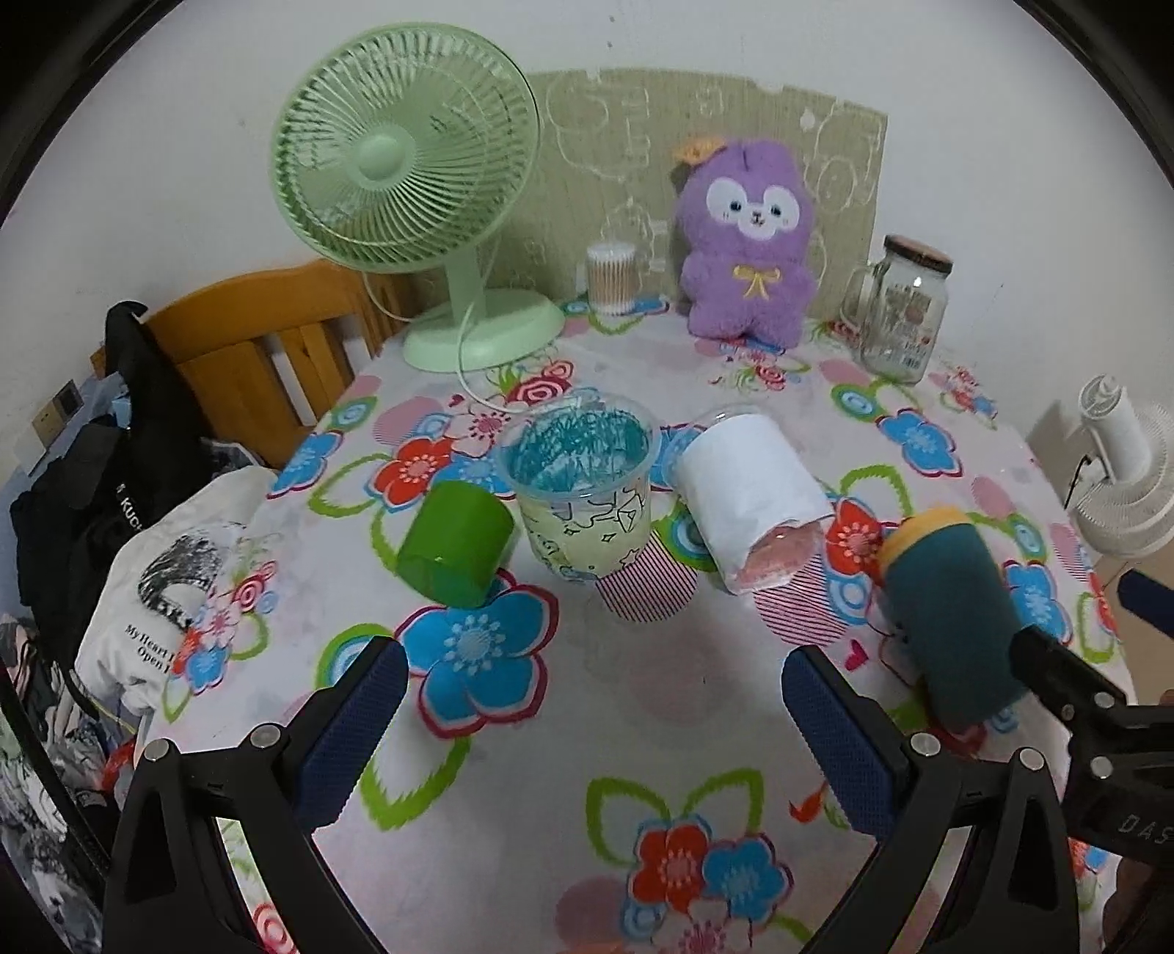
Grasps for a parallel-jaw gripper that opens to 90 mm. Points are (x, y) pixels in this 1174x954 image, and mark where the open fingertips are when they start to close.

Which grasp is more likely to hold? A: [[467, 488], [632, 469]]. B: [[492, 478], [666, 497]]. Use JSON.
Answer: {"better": "B", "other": "finger_hits_object"}

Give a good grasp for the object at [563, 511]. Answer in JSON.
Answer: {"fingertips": [[492, 484], [666, 468]]}

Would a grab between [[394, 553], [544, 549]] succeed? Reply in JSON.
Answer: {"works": false, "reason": "blocked"}

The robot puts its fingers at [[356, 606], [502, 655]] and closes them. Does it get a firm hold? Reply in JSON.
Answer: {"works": false, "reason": "misses"}

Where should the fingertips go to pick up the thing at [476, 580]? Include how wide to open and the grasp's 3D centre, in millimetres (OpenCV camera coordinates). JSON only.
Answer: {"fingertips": [[381, 566], [522, 611]], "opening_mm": 88, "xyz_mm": [-75, 38, 220]}

